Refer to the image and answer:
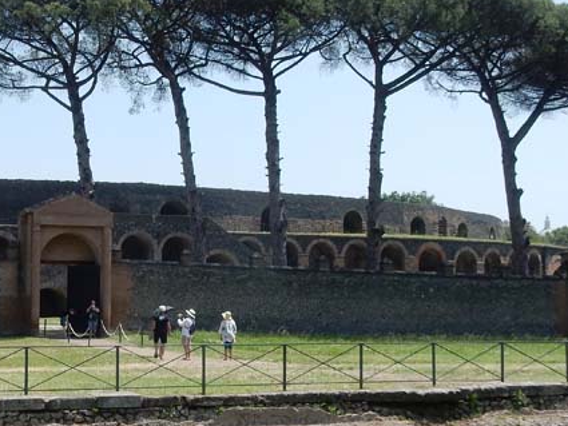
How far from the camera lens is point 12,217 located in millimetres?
37175

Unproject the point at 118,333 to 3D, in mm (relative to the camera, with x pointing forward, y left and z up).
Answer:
(22018, 3979, -2888)

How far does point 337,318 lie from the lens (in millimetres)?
26396

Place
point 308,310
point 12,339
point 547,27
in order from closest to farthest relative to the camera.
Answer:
1. point 12,339
2. point 308,310
3. point 547,27

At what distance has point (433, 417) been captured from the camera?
12.7 meters

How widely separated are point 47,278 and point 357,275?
890 centimetres

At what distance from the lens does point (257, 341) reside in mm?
22805

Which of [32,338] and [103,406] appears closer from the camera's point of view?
[103,406]

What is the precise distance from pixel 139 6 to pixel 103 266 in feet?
30.5

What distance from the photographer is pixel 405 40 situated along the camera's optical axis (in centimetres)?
3009

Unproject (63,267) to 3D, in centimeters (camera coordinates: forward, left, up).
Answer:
(2633, 636, -158)

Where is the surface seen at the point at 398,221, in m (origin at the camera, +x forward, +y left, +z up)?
(47.92, -5.63, -0.43)

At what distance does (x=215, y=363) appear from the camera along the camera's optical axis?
16762mm

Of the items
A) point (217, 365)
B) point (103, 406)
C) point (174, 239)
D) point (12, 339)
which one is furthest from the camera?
point (174, 239)

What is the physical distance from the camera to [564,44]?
31.7m

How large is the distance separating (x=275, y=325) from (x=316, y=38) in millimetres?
9762

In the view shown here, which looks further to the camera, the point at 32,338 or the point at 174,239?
the point at 174,239

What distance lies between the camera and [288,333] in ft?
84.2

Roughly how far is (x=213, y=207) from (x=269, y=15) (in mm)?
12990

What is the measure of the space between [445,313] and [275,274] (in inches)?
208

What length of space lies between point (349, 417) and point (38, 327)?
12690 mm

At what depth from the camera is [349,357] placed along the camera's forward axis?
63.7 feet

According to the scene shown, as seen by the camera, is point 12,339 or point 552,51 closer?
point 12,339
